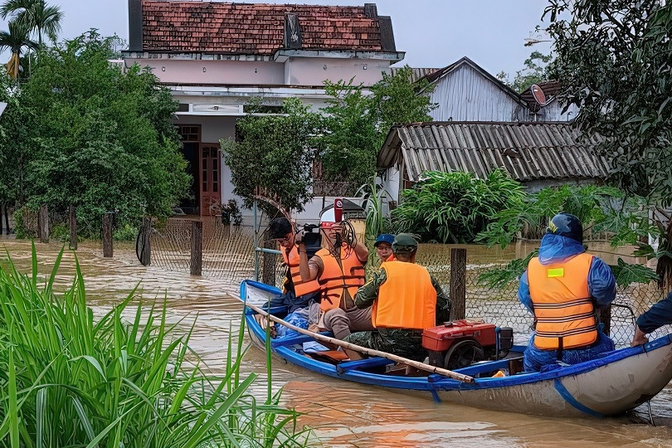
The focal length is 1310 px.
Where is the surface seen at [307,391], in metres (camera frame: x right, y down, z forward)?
(-0.25, 1.47, 11.42)

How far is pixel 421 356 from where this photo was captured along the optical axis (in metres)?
11.7

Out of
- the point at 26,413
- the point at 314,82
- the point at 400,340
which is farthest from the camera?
the point at 314,82

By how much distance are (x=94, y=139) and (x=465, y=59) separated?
15378 millimetres

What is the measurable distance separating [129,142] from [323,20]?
12768 mm

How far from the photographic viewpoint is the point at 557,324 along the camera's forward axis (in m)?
10.5

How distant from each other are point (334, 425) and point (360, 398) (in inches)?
43.4

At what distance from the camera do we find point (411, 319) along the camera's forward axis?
11.7m

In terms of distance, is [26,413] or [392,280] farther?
[392,280]

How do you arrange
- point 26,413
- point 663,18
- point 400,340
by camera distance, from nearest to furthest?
point 26,413 → point 663,18 → point 400,340

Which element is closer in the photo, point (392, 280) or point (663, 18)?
point (663, 18)

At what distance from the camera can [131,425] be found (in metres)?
5.18

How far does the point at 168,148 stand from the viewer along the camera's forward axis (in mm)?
29560

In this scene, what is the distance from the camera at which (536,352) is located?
10642 mm

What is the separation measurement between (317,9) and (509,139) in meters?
11.1

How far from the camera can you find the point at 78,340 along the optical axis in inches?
219

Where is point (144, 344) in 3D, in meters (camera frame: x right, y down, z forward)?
(-0.87, 0.55, 5.92)

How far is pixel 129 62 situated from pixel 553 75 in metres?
25.4

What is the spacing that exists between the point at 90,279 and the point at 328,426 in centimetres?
1147

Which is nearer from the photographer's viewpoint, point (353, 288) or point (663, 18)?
point (663, 18)

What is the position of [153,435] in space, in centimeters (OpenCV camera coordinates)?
(-73, 85, 519)

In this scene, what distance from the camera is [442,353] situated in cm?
1129

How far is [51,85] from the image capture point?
2815 centimetres
